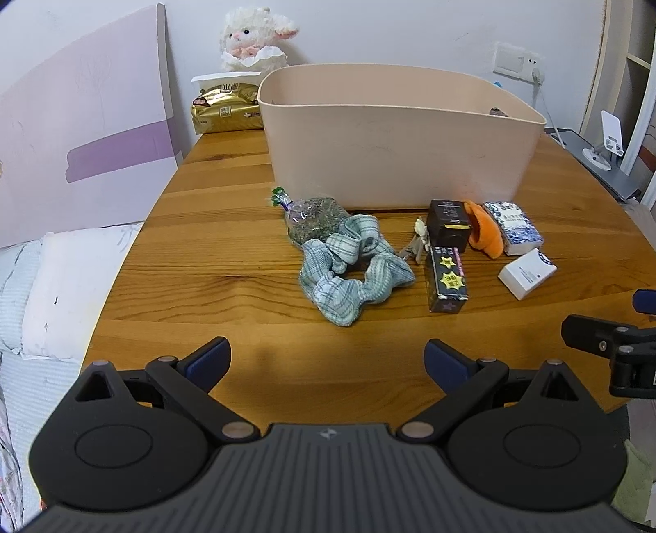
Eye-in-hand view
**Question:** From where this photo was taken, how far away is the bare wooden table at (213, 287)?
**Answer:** 0.246 m

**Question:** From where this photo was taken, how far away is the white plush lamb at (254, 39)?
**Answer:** 0.443 m

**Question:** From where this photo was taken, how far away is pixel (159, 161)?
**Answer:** 0.605 m

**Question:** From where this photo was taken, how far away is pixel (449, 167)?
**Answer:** 0.255 m

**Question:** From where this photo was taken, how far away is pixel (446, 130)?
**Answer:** 0.224 m

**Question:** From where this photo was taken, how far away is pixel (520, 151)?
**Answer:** 0.241 m

